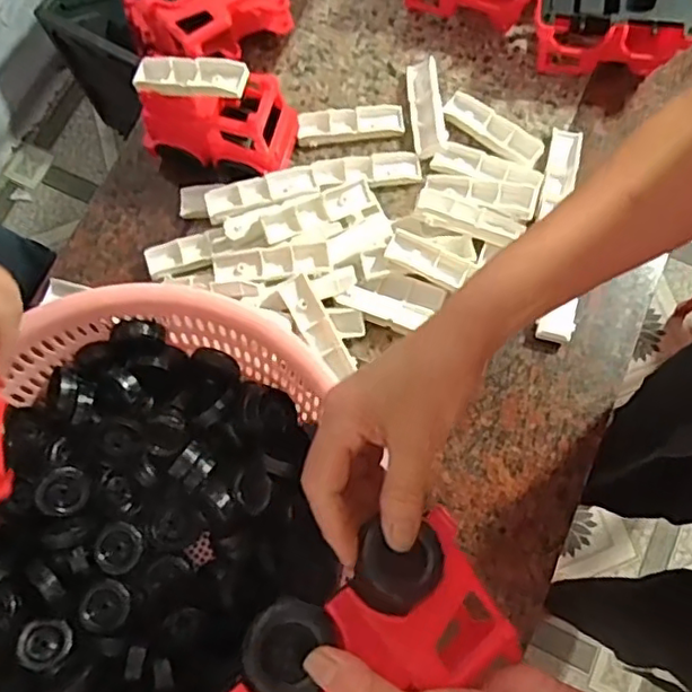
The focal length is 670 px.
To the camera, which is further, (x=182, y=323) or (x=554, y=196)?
(x=554, y=196)

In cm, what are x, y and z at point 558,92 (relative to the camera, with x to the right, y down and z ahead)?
(23.1, -27.7, 73.1)

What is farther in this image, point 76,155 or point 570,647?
point 76,155

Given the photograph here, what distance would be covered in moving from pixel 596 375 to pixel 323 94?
0.42 m

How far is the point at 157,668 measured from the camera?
54.4 centimetres

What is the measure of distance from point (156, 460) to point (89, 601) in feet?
0.42

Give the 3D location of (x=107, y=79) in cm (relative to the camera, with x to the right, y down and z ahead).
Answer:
(-45.3, -50.7, 127.2)

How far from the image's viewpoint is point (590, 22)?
0.66 metres

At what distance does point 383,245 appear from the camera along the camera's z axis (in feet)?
2.16

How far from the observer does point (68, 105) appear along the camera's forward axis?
148.0 centimetres

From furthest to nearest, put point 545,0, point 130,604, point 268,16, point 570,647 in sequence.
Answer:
point 570,647
point 268,16
point 545,0
point 130,604

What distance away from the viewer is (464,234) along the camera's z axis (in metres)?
0.66

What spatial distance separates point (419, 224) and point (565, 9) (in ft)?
0.82

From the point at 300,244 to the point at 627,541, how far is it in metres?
0.90

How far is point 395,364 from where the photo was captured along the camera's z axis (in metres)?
0.34

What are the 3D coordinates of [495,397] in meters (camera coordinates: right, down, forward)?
(0.144, 0.050, 0.650)

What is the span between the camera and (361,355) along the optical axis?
666 mm

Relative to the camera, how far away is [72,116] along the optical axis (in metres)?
1.47

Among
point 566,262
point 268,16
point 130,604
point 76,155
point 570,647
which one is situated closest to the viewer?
point 566,262

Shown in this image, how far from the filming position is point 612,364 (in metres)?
0.65

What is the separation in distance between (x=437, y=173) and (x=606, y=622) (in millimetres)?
625

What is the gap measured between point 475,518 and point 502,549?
0.115 feet

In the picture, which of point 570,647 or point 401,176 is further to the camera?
point 570,647
